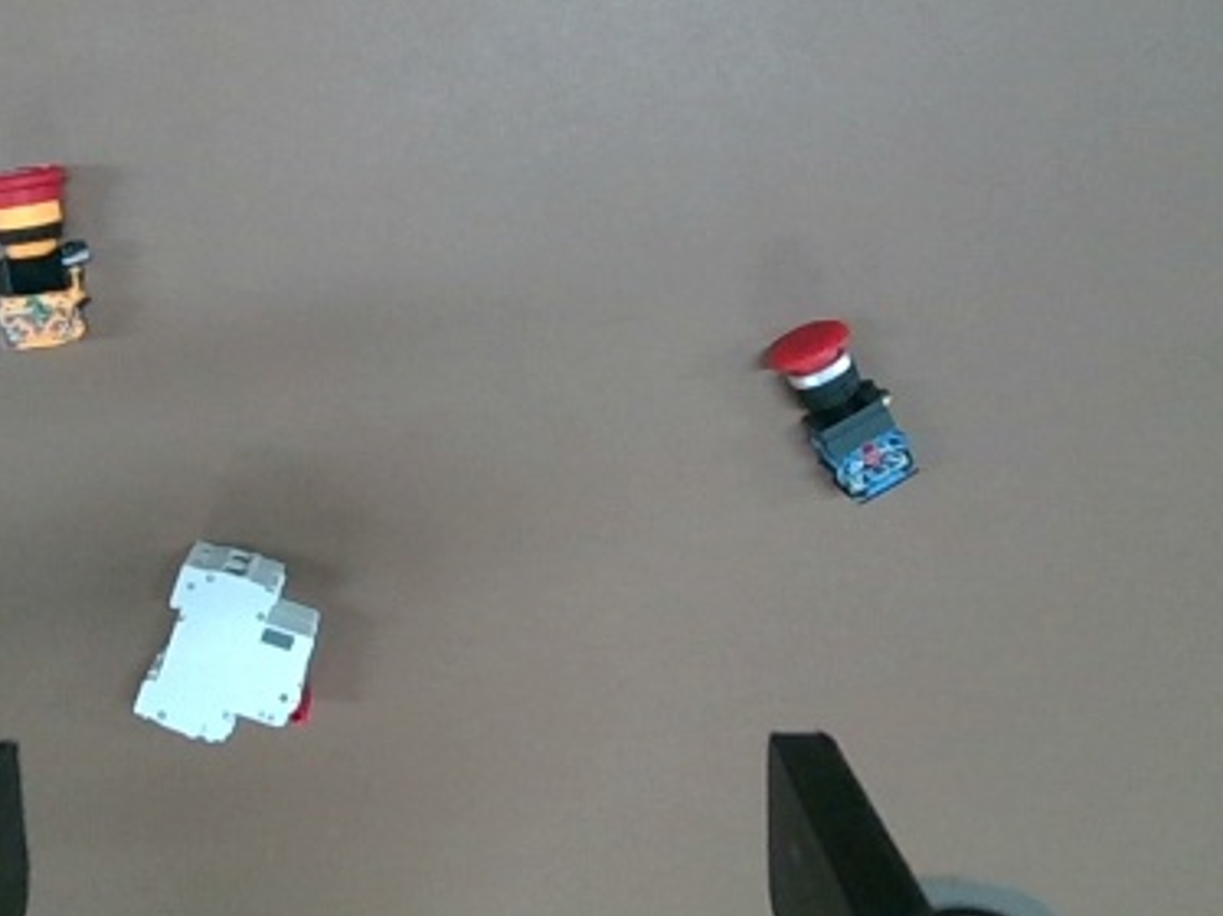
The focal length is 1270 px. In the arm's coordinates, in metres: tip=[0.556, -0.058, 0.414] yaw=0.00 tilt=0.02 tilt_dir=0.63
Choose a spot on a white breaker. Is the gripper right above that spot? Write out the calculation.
White breaker: pixel (227, 649)
Going straight down, the gripper lands at: (431, 335)
Offset right in the image ≈ -0.092 m
Offset up in the image ≈ -0.134 m
Image right, in the arm's axes = (cos(yaw), sin(yaw)) = (cos(0.00), sin(0.00)) = (1.000, 0.000)
Image up, in the arm's axes = (-sin(yaw), cos(yaw)) = (0.000, 1.000)
Move = offset right * image right + offset up * image up = -0.092 * (1.000, 0.000) + (-0.134) * (0.000, 1.000) = (-0.092, -0.134) m
Target = tip + move = (0.556, -0.058) + (-0.092, -0.134) = (0.464, -0.192) m
Length of the move = sqrt((-0.092)^2 + (-0.134)^2) = 0.163 m
Lined up (within 0.02 m)? 0.163 >= 0.02, so no
